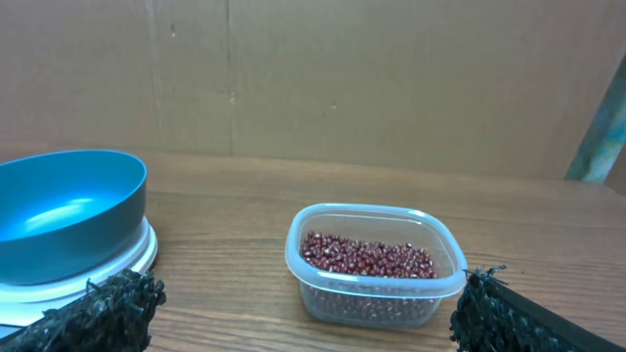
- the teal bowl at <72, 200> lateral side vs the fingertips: Left.
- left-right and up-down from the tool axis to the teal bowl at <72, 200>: Left by 27.7 centimeters, then down by 10.8 centimeters.
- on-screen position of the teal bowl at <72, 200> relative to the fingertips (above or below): Above.
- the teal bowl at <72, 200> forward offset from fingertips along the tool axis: 24.5 centimeters.
